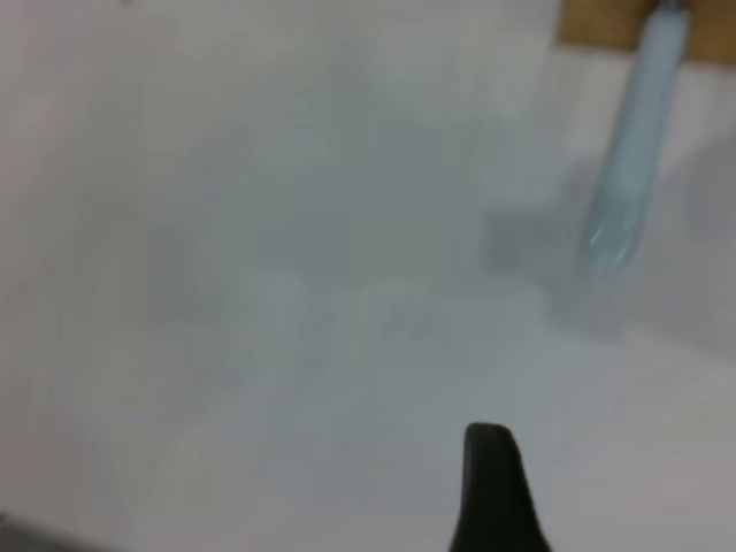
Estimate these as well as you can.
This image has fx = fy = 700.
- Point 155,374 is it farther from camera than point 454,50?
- yes
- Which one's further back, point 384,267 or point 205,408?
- point 205,408
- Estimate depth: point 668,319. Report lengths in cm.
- 22.0 cm
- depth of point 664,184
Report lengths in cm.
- 20.9 cm
